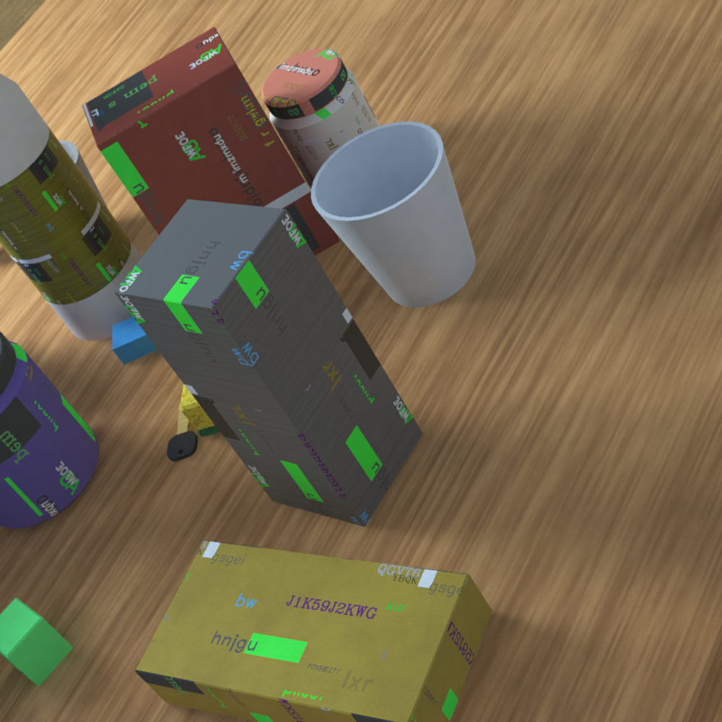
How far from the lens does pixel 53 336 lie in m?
1.078

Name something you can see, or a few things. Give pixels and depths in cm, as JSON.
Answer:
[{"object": "block", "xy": [30, 642], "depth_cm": 82.3}, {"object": "jar", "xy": [316, 107], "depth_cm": 97.5}]

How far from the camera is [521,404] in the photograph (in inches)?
32.62

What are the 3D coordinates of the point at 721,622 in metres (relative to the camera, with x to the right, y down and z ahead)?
(0.173, 0.125, 0.679)

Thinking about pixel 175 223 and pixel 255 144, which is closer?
pixel 175 223

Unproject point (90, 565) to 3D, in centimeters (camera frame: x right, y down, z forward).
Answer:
(-17.0, 12.8, 89.0)

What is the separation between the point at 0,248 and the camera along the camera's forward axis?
120.0cm

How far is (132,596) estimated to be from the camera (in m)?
0.856

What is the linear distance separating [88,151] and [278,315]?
57.6 centimetres

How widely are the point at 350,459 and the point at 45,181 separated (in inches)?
12.62

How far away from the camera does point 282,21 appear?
4.136 feet

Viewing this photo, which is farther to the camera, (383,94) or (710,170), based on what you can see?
(383,94)

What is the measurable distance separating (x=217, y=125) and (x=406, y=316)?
0.574 feet

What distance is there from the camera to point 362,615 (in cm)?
72.6

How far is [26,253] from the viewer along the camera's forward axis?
0.990m

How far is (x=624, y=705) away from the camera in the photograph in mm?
671

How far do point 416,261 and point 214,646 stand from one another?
0.907 ft

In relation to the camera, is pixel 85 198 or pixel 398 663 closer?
pixel 398 663
